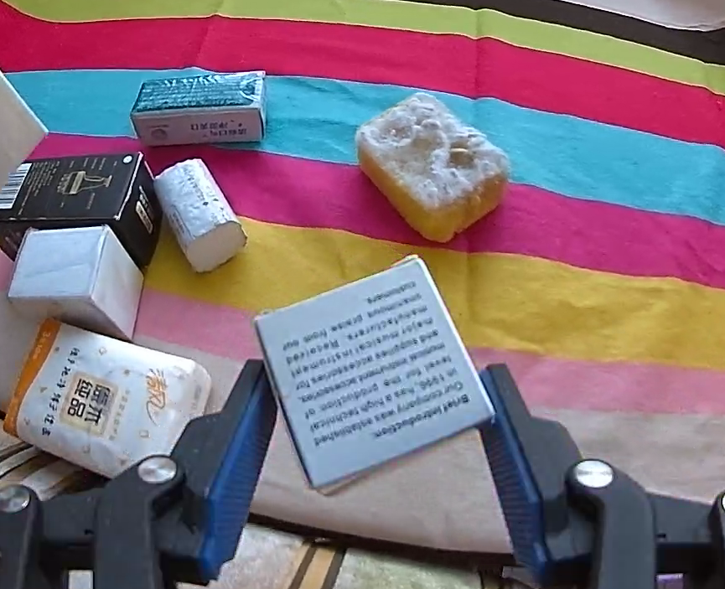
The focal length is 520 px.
1. Let me check the distance from the yellow sponge at (x=432, y=160) to the spot at (x=453, y=476).
Approximately 129 millimeters
2. am i right that the white printed box at (x=370, y=371) is further from camera than the spot at (x=669, y=435)
(Y/N)
N
3. Depth order question: does the plain white box at (x=77, y=278) come after the spot at (x=722, y=217) going away from the camera? (Y/N)
N
4. Tell me if the teal box at (x=199, y=105) is farther away than the small white roll at (x=202, y=214). (Y/N)
Y
5. Straight-line distance, the white printed box at (x=370, y=371) to the black box at (x=77, y=203)?
Approximately 161 millimeters
6. Calculate the distance from the plain white box at (x=77, y=278) to the teal box at (x=199, y=105).
Approximately 111 millimeters
7. distance from the orange-and-white tissue pack at (x=111, y=396) to the small white roll at (x=202, y=214)?
Approximately 83 millimeters
